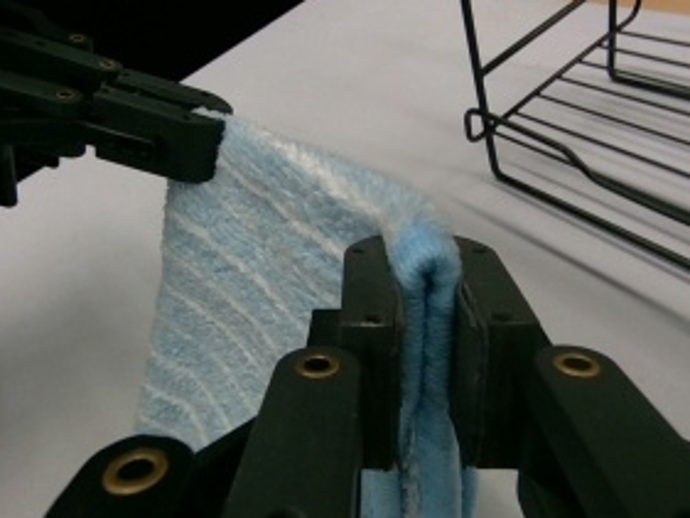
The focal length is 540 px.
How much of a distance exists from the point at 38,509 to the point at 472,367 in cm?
25.1

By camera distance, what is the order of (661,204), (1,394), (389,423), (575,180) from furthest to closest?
1. (1,394)
2. (575,180)
3. (661,204)
4. (389,423)

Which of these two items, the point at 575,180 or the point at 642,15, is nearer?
the point at 575,180

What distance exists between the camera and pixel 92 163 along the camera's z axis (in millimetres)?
460

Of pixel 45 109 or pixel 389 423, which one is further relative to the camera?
pixel 45 109

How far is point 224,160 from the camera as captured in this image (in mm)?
178

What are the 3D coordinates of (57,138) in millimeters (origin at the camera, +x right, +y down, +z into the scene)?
(-89, -38, 169)

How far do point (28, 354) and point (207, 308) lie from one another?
0.643 ft

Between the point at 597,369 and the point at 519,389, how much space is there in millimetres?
11

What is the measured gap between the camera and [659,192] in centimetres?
25.0

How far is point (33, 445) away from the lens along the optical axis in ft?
0.896

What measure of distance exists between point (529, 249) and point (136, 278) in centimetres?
23.3

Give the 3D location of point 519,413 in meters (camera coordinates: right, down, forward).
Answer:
(0.024, 0.022, 0.074)

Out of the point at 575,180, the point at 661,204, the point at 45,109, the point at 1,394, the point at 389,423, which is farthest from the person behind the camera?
the point at 1,394

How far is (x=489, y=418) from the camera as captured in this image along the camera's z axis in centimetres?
7.5

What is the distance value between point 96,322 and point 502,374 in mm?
299

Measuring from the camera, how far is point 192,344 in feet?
0.632

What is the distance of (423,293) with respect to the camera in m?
0.089

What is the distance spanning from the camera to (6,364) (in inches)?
12.64

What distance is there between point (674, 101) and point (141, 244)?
0.337 meters

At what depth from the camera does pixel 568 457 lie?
5.6 centimetres

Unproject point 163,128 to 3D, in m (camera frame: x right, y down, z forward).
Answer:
(-0.058, -0.042, 0.172)

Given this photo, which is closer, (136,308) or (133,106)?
(133,106)
